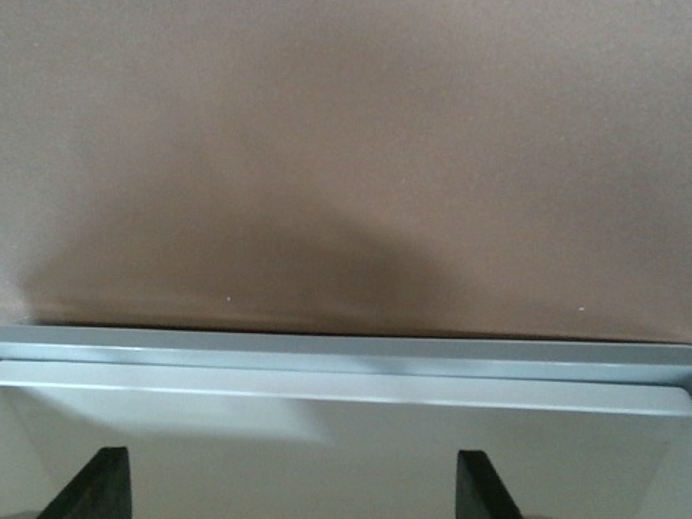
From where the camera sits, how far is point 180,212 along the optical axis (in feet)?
0.606

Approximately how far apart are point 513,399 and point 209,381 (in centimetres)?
10.3

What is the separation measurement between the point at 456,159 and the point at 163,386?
124 mm

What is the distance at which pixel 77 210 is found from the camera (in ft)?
0.620

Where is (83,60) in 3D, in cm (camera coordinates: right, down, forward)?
(-7.7, -5.8, 16.0)

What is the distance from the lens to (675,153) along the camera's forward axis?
157mm

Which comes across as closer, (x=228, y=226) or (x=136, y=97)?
(x=136, y=97)

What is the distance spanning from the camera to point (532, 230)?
17.5 cm

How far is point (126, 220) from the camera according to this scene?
0.620 ft

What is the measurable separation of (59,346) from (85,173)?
6.8 cm

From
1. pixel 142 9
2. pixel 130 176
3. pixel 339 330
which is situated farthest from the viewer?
pixel 339 330

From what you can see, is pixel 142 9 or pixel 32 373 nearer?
pixel 142 9

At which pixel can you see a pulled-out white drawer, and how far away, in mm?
(339,351), 193 mm

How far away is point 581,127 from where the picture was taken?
0.156 m

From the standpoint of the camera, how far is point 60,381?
0.194 metres

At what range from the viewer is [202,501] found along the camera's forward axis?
0.213m

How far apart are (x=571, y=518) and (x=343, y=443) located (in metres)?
0.088

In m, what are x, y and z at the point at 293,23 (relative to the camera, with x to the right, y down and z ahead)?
(-0.014, -0.063, 0.149)
